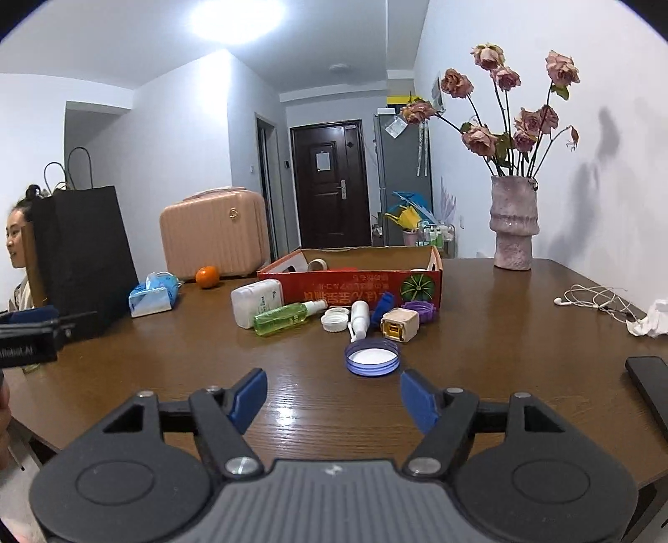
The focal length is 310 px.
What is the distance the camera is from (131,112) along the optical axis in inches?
102.74

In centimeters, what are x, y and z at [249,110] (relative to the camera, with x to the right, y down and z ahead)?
(-101.3, -223.9, 308.3)

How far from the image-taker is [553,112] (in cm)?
48.6

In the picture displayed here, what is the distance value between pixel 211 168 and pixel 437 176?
221.7 cm

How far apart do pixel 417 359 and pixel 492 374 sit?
0.096m

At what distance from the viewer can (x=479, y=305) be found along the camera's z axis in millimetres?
514

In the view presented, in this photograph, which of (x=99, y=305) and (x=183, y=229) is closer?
(x=99, y=305)

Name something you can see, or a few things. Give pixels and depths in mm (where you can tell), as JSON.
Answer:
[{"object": "red cardboard box", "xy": [347, 290], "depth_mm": 529}, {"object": "white container", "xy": [256, 302], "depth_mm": 494}, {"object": "green spray bottle", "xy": [288, 318], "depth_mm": 488}, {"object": "tape roll", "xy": [317, 264]}, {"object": "white spray bottle", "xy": [359, 320], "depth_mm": 442}, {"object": "blue lid", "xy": [372, 356], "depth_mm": 382}]

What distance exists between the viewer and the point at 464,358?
14.19 inches

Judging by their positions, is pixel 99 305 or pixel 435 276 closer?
pixel 435 276

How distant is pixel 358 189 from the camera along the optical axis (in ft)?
15.764

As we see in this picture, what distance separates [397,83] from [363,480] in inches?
167.00

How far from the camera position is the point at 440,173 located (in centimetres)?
251.3

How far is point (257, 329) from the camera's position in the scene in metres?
0.467

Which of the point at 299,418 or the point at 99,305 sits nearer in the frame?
the point at 299,418

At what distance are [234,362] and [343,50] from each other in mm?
3860

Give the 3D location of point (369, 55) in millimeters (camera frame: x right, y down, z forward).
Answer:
(426, -3015, 2958)

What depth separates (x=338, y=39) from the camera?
2.519 meters
